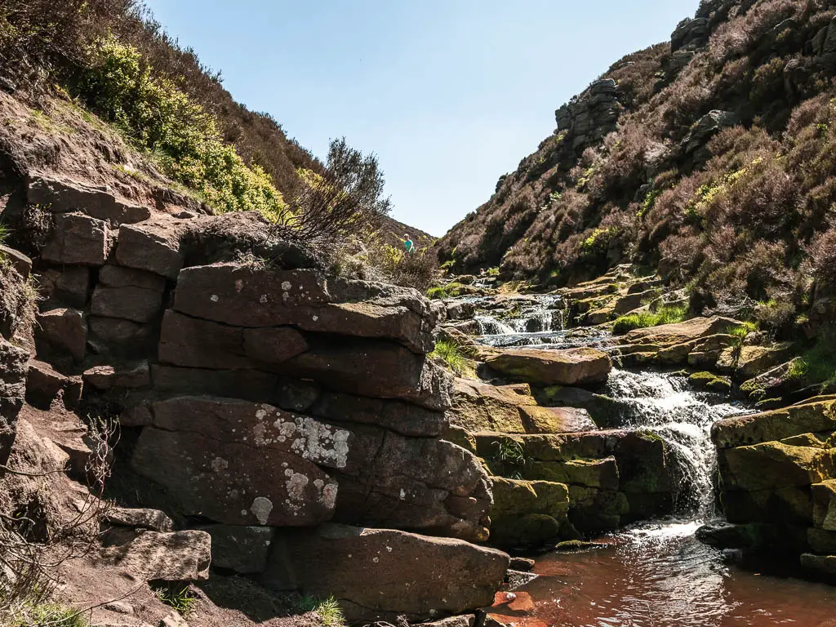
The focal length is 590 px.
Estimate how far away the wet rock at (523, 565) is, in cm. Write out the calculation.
Endpoints: (509, 562), (534, 566)
Real size ≈ 36.0 cm
Apparent size = √((534 - 509)² + (566 - 562)²) = 25 px
Distance from the camera = focal length · real size / apparent size = 590 · 36.0 / 25 = 849.6 cm
